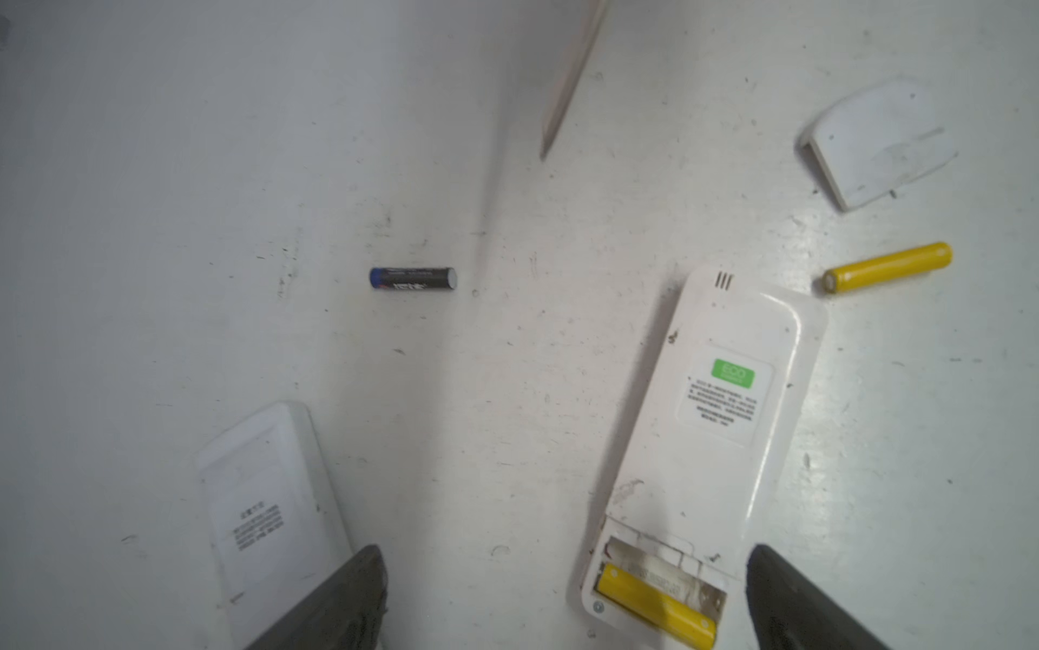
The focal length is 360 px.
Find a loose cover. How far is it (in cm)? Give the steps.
Pixel: (877, 144)
Edges: (852, 95), (901, 186)
Size in the image = sqrt((901 - 852)**2 + (186 - 95)**2) = 103 px
Real size ~ 4.3 cm
Depth = focal length * real size / size in the image = 360 * 4.3 / 103 = 15.0 cm
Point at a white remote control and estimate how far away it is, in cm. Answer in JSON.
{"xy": [715, 421], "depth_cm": 13.8}
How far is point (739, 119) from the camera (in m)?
0.172
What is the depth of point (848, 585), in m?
0.137
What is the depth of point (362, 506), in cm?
17.4
